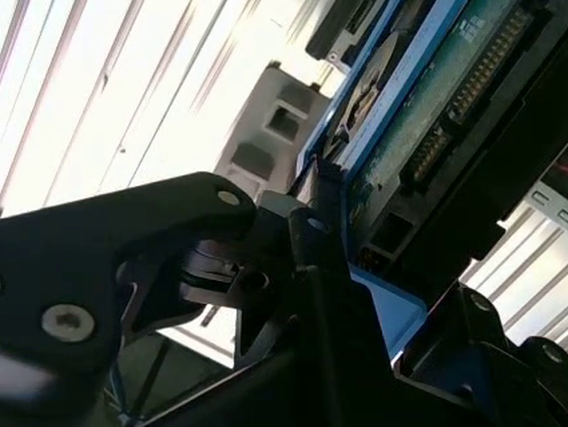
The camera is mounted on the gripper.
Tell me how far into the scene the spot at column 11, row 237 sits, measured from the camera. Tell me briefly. 8.4 centimeters from the camera.
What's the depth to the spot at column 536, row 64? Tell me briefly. Around 11.8 centimeters.
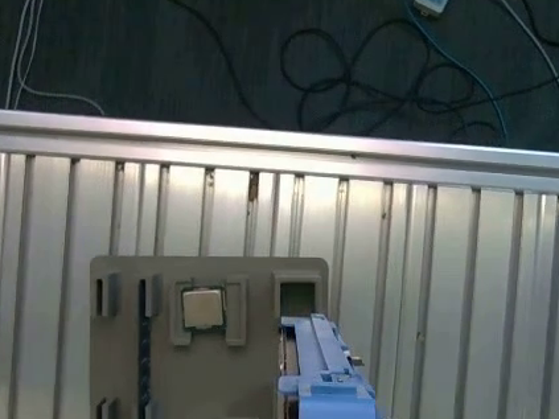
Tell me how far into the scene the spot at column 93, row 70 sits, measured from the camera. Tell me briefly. 132.8 centimeters from the camera.
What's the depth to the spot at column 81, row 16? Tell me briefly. Around 133.9 centimeters.
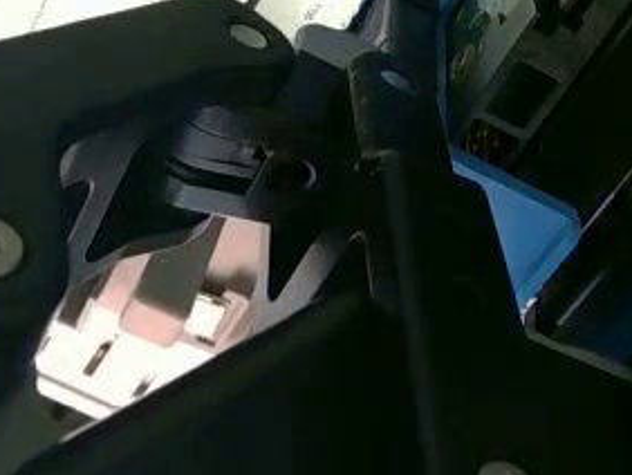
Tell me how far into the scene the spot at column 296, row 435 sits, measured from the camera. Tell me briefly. 7.5 centimeters from the camera.
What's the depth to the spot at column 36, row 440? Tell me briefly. Around 7.6 centimeters.
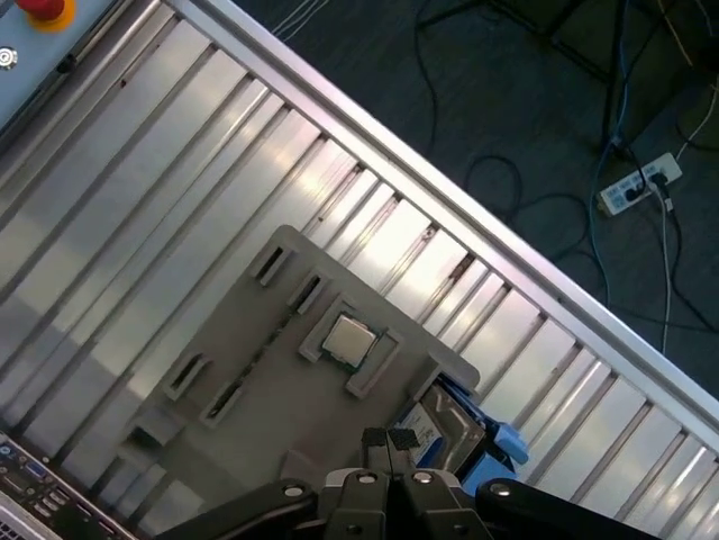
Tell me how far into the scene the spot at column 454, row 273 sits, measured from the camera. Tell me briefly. 38.1 centimeters from the camera.
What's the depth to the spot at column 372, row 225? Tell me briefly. Around 37.9 centimeters.
